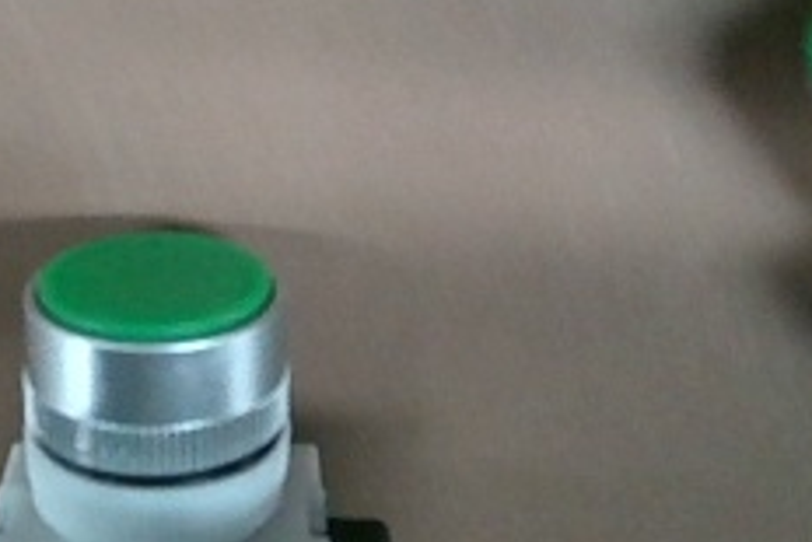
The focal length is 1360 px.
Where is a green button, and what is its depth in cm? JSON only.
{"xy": [131, 288], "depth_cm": 14.0}
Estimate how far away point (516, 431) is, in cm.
16.3
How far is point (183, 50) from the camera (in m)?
0.147
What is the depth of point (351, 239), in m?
0.154
